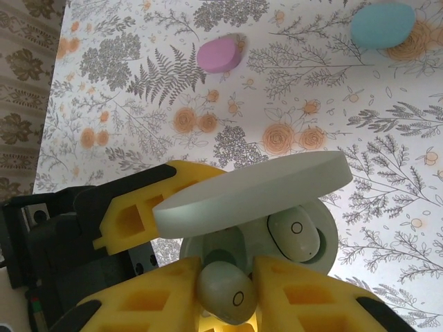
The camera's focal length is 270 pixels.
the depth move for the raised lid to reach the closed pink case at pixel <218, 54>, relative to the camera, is farther
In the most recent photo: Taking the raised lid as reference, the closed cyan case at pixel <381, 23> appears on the right side in the photo.
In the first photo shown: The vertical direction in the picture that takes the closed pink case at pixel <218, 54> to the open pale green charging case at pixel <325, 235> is down.
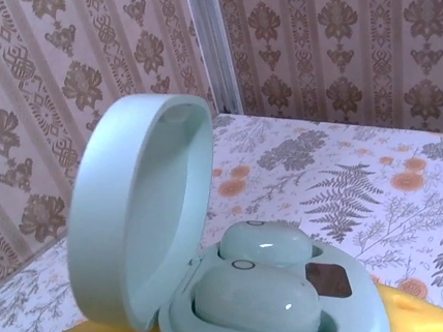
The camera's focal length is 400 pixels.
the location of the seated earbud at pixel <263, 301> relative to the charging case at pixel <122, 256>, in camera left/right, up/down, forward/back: 1.8 centimetres right, 0.9 centimetres down and 1.1 centimetres forward
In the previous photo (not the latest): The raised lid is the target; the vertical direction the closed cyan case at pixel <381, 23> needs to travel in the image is down.
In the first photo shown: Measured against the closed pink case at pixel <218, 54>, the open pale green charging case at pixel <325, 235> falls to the right in the image.
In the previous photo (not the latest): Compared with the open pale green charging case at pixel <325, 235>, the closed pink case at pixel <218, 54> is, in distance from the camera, farther.
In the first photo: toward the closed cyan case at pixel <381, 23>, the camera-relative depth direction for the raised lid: farther
